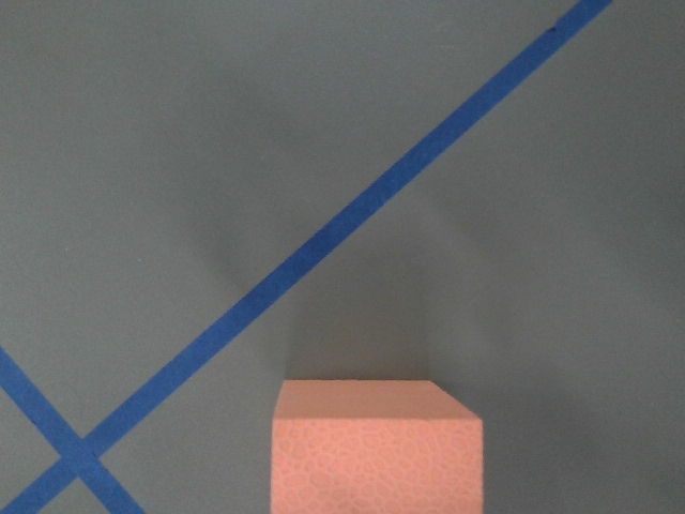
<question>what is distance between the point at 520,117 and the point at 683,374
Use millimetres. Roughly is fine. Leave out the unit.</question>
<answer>130</answer>
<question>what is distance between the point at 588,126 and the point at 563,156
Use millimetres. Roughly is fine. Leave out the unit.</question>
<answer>18</answer>
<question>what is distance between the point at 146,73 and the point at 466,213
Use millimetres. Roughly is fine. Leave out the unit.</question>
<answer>145</answer>
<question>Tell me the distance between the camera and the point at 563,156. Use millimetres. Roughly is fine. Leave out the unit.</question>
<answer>214</answer>
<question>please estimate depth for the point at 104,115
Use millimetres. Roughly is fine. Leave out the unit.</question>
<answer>203</answer>
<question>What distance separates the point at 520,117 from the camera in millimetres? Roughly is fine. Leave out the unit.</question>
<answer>214</answer>
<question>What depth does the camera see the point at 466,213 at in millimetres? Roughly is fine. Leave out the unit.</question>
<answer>210</answer>
